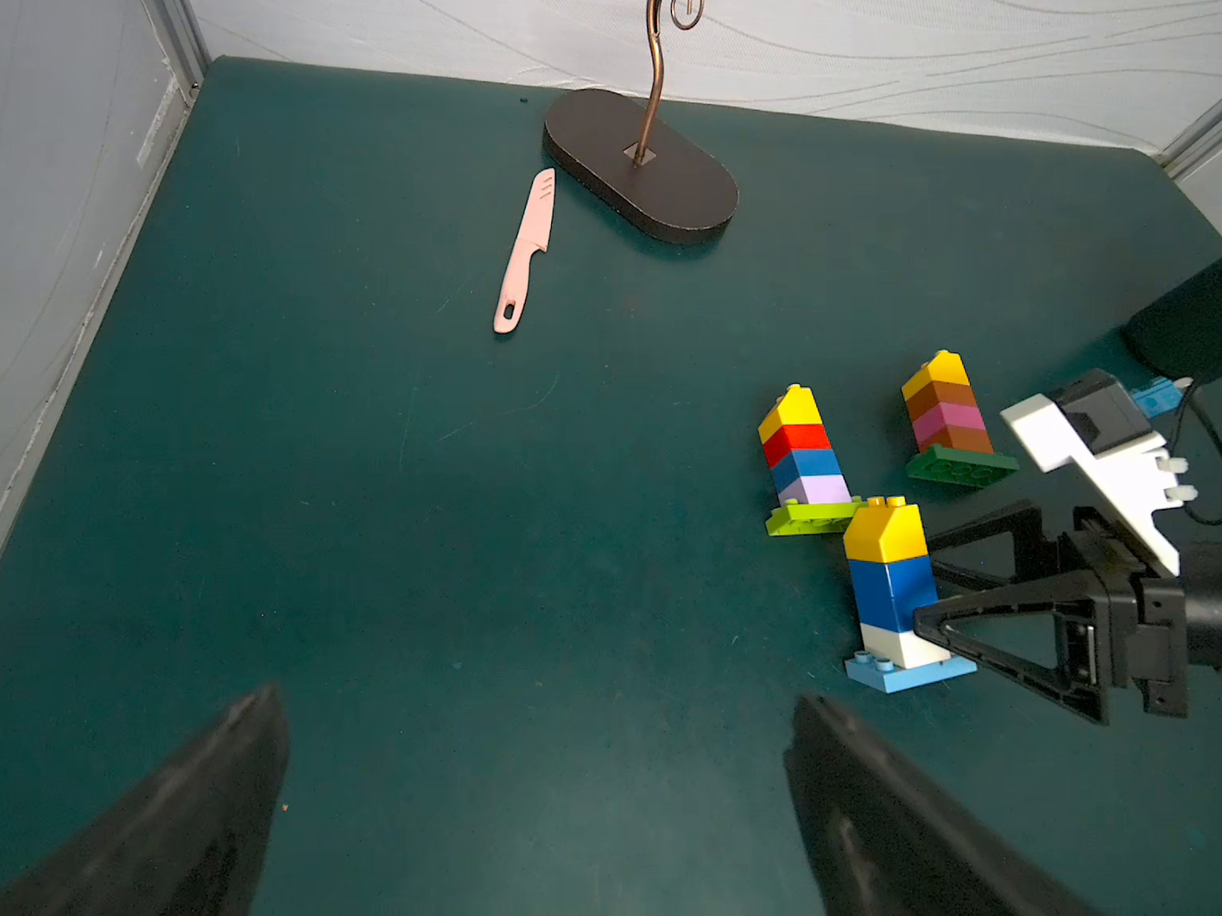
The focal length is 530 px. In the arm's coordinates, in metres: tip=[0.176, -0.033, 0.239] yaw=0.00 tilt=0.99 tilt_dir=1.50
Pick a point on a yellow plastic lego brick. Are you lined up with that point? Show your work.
Yellow plastic lego brick: at (882, 537)
Spot straight below the gripper: (493, 745)
Error right in the image ~ 0.227 m
Error up in the image ~ 0.100 m
Image right, in the arm's axes = (cos(yaw), sin(yaw)) = (cos(0.00), sin(0.00)) = (1.000, 0.000)
Image up, in the arm's axes = (-sin(yaw), cos(yaw)) = (0.000, 1.000)
Move = error right * image right + error up * image up = 0.227 * (1.000, 0.000) + 0.100 * (0.000, 1.000) = (0.227, 0.100) m
New position = tip + move = (0.176, -0.033) + (0.227, 0.100) = (0.403, 0.067) m
Length of the move = sqrt(0.227**2 + 0.100**2) = 0.248 m
Lined up (within 0.02 m)? 0.248 >= 0.02, so no
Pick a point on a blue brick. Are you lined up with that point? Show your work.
Blue brick: at (892, 587)
Spot straight below the gripper: (493, 745)
Error right in the image ~ 0.230 m
Error up in the image ~ 0.075 m
Image right, in the arm's axes = (cos(yaw), sin(yaw)) = (cos(0.00), sin(0.00)) = (1.000, 0.000)
Image up, in the arm's axes = (-sin(yaw), cos(yaw)) = (0.000, 1.000)
Move = error right * image right + error up * image up = 0.230 * (1.000, 0.000) + 0.075 * (0.000, 1.000) = (0.230, 0.075) m
New position = tip + move = (0.176, -0.033) + (0.230, 0.075) = (0.406, 0.042) m
Length of the move = sqrt(0.230**2 + 0.075**2) = 0.242 m
Lined up (within 0.02 m)? 0.242 >= 0.02, so no
